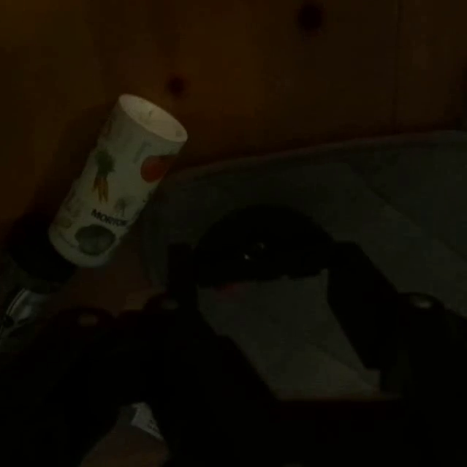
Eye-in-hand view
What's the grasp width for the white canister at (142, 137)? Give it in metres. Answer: About 0.037 metres, judging by the image.
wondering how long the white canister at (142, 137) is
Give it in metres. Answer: 0.097 metres or so.
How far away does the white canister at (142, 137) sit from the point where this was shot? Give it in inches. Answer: 10.3 inches.
